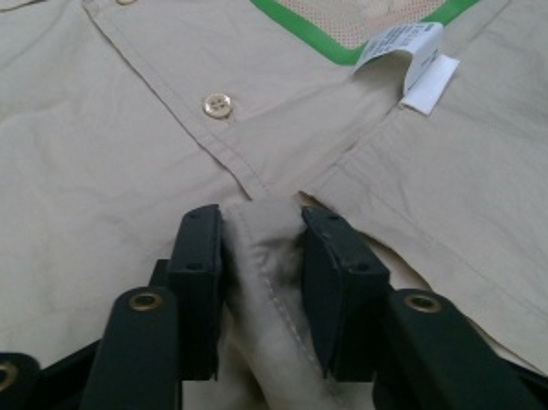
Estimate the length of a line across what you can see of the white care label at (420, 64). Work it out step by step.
True size ≈ 3.3 cm
Opposite edges: (373, 37), (448, 80)
Apparent size = √((448 - 373)² + (80 - 37)²) = 86 px
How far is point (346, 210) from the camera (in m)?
0.119
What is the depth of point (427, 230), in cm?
11.7
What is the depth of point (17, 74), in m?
0.154
